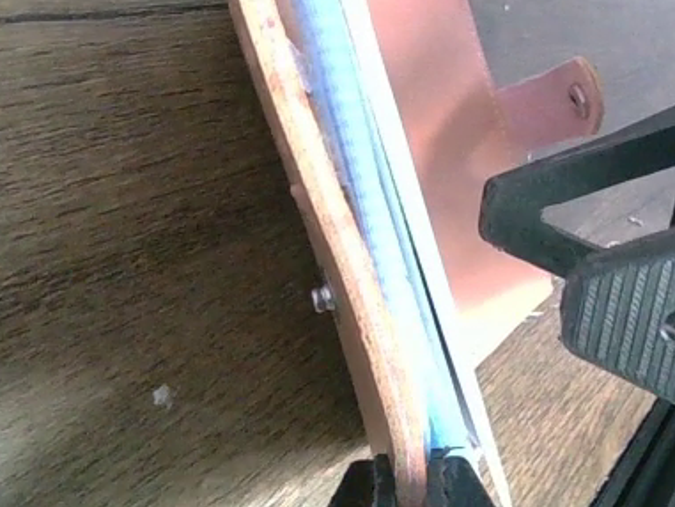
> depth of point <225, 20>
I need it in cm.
Somewhere near 13.9 centimeters.
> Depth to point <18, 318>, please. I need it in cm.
Roughly 10.7 centimeters.
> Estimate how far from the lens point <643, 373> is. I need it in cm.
It's about 10.6 centimeters away.
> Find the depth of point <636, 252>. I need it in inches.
Point <636, 252> sits about 4.0 inches away.
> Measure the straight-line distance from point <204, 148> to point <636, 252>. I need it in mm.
I'd say 79 millimeters.
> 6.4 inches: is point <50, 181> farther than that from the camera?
no
